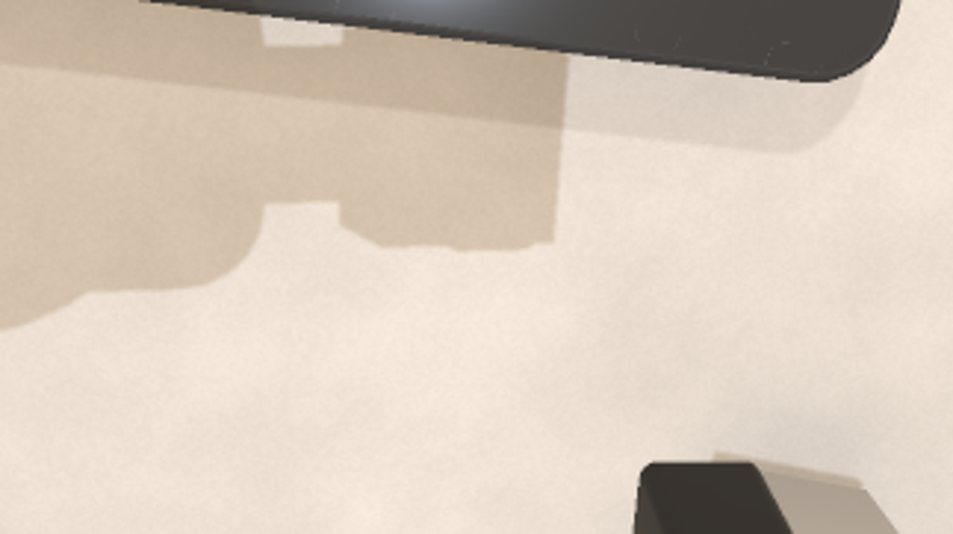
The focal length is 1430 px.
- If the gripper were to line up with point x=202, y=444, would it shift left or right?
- Left.
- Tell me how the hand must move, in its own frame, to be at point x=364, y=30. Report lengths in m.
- Right: 0.009 m, up: 0.035 m, forward: 0.067 m.
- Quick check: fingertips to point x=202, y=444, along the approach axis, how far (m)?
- About 0.066 m.
